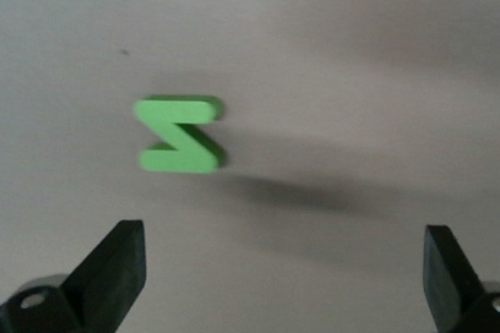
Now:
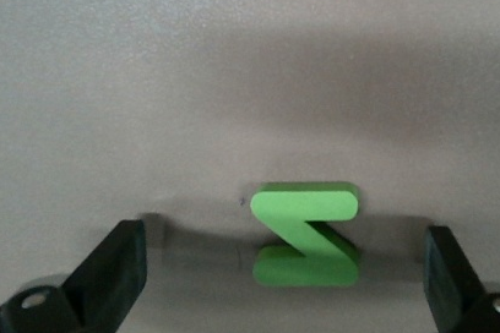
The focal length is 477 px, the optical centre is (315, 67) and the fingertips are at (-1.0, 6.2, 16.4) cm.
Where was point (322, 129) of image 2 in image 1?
[190, 53]
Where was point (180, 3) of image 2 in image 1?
out of view
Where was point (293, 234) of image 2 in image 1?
[167, 133]
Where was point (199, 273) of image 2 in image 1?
[102, 160]
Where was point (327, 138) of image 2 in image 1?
[194, 60]
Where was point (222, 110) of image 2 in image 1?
[114, 36]
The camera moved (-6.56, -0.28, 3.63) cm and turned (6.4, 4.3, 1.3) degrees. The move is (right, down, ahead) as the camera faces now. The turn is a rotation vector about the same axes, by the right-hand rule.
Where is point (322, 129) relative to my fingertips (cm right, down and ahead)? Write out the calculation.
In image 1: (190, 53)
Lens distortion: small
Without the rotation = (190, 53) rotated by (-6.4, -4.3, -1.3) degrees = (151, 110)
Shift in x = 151 - 322 = -171 px
Pixels from centre = 151 - 315 = -164 px
Depth = (focal length * move right - pixels from centre * move ahead) / shift = (477 * (-6.56) - (-164) * 3.63) / (-171) = (-3129.12 - (-595.32)) / (-171) = -2533.8 / (-171) = 14.8 cm
Right of the camera = (x - centre x) * depth / focal length = (322 - 315) * 14.8 / 477 = 0.2 cm
Down from the camera = (y - centre y) * depth / focal length = (129 - 67) * 14.8 / 477 = 1.9 cm
Offset = (right, down, depth) - fingertips = (0.2, 1.9, 14.8) - (-1.0, 6.2, 16.4) = (1.2, -4.3, -1.6) cm
If I closed now, would that point be between the fingertips? no
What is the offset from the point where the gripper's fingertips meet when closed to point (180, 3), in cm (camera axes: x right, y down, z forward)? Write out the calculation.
In image 1: out of view, so can't triangulate
Depth ≈ 14.5 cm
Right of the camera = (x - centre x) * depth / focal length = (180 - 315) * 14.5 / 477 = -4.1 cm
Down from the camera = (y - centre y) * depth / focal length = (3 - 67) * 14.5 / 477 = -1.9 cm
Offset = (right, down, depth) - fingertips = (-4.1, -1.9, 14.5) - (-1.0, 6.2, 16.4) = (-3.1, -8.1, -1.9) cm
If I closed now, would that point be between the fingertips? no
